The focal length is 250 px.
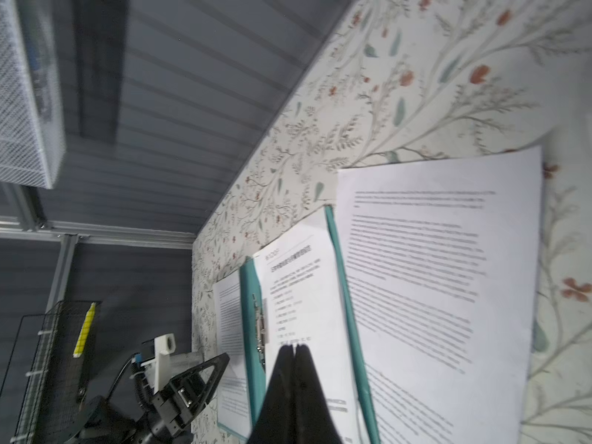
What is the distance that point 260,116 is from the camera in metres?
0.56

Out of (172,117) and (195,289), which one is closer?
(172,117)

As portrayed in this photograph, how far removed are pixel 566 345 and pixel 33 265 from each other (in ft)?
3.58

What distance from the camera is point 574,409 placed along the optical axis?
0.15 metres

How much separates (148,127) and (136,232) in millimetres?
502

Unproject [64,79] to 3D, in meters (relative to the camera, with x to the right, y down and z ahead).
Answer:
(-0.395, -0.228, 0.417)

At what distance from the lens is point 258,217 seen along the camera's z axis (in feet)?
1.75

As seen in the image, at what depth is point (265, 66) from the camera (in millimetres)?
458

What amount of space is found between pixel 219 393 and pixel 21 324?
568 mm

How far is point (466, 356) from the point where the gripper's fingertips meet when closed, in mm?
184

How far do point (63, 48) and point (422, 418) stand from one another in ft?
2.12

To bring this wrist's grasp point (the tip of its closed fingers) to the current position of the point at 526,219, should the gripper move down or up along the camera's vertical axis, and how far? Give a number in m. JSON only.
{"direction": "up", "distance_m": 0.050}

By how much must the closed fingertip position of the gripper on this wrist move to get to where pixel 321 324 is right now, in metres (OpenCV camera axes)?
(0.035, 0.080, 0.244)

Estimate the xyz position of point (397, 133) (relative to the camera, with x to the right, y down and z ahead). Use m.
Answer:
(0.113, -0.092, 0.276)

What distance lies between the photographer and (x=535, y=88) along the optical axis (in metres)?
0.18

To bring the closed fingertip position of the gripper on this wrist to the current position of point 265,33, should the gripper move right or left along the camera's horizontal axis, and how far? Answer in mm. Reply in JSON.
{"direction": "left", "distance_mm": 50}

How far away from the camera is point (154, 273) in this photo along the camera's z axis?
2.961ft

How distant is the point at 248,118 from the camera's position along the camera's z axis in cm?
55.6

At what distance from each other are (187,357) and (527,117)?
0.82 meters

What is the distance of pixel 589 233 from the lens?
156 mm

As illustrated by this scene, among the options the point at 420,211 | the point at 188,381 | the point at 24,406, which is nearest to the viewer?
the point at 420,211

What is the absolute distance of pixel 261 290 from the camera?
481 mm

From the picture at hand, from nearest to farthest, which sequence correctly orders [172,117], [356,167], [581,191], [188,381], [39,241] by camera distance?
[581,191] < [356,167] < [188,381] < [172,117] < [39,241]

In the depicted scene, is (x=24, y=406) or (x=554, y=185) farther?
(x=24, y=406)

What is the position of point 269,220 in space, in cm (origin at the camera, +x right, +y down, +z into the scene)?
(-5.3, -0.4, 49.5)

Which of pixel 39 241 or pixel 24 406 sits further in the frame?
pixel 39 241

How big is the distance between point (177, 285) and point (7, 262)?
1.472ft
